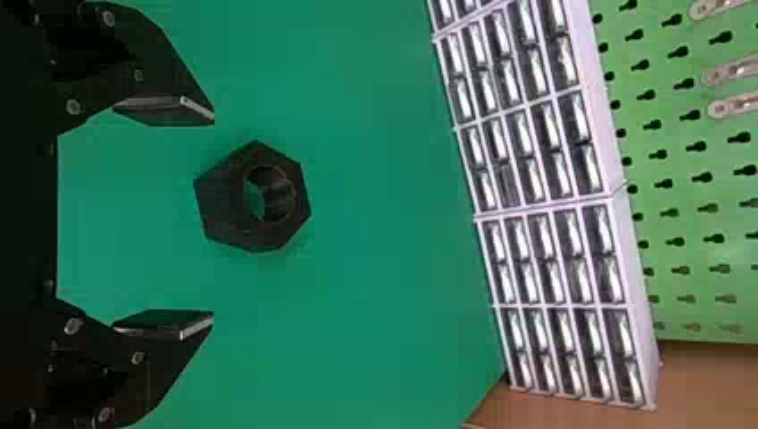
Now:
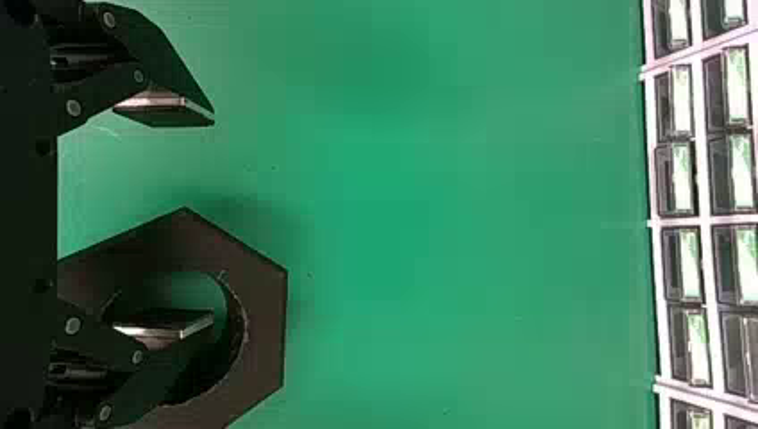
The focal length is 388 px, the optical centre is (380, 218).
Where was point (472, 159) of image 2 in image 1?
[355, 104]
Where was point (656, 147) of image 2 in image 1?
[449, 83]
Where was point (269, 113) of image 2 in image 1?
[253, 92]
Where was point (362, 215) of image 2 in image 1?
[310, 141]
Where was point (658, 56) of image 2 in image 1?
[440, 27]
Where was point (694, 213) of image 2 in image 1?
[473, 118]
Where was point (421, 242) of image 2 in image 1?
[341, 153]
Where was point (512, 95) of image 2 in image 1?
[366, 64]
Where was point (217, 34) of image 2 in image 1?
[218, 53]
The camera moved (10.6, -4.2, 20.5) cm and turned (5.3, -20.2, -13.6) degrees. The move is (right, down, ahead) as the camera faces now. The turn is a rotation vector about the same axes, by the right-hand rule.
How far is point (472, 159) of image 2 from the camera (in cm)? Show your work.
In image 1: (355, 104)
Lens distortion: small
With the camera's turn undone = (355, 104) rotated by (-5.3, 20.2, 13.6) degrees = (518, 151)
Shift in x = 518 − 472 = 46 px
Pixels from centre = 518 − 380 = 138 px
Depth = (focal length × move right − pixels from centre × move ahead) ÷ shift = (388 × 10.6 − 138 × 20.5) ÷ 46 = (4112.8 − 2829) ÷ 46 = 1283.8 ÷ 46 = 27.9 cm
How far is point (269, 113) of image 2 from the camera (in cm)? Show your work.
In image 1: (253, 92)
Lens distortion: small
With the camera's turn undone = (253, 92) rotated by (-5.3, 20.2, 13.6) degrees = (421, 126)
Shift in x = 421 − 269 = 152 px
Pixels from centre = 421 − 380 = 41 px
Depth = (focal length × move right − pixels from centre × move ahead) ÷ shift = (388 × 10.6 − 41 × 20.5) ÷ 152 = (4112.8 − 840.5) ÷ 152 = 3272.3 ÷ 152 = 21.5 cm
